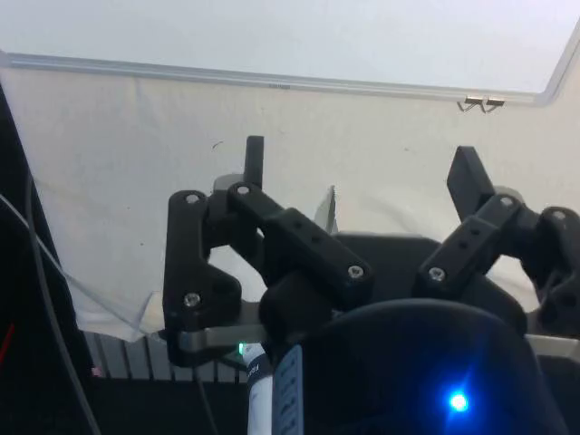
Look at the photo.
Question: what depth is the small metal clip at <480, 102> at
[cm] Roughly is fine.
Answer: Estimated at 60 centimetres.

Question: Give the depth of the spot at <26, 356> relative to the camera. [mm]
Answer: Roughly 998 millimetres from the viewpoint.

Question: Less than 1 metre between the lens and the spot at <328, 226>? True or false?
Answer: true

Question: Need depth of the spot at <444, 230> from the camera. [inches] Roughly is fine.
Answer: The camera is 29 inches from the spot at <444, 230>.

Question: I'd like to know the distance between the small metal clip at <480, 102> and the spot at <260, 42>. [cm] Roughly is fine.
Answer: Around 25 centimetres.

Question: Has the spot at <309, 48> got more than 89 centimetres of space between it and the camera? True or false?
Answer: false

